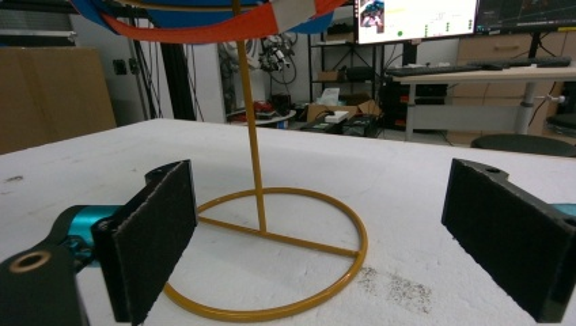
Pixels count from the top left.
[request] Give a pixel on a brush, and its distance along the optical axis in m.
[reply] This photo doesn't show any brush.
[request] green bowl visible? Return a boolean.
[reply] false
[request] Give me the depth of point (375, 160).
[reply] Looks like 0.370 m.
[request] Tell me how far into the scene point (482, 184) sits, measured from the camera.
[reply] I'd estimate 0.082 m.
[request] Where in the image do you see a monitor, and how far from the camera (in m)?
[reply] (415, 16), 1.412 m
